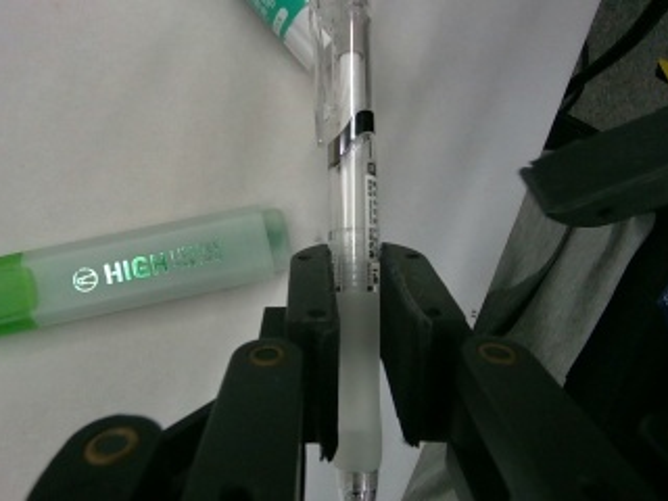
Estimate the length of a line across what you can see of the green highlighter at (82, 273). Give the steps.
True size ≈ 2.3 cm
Edges: (76, 243), (91, 317)
Size in pixels = sqrt((91 - 76)^2 + (317 - 243)^2) = 76 px
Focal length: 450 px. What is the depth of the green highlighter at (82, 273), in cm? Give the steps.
Depth = focal length * true size / size in pixels = 450 * 2.3 / 76 = 13.6 cm
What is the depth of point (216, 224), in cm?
14.5
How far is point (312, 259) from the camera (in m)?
0.094
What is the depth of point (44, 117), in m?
0.152
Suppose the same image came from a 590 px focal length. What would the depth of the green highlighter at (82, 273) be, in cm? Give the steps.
Depth = focal length * true size / size in pixels = 590 * 2.3 / 76 = 17.9 cm
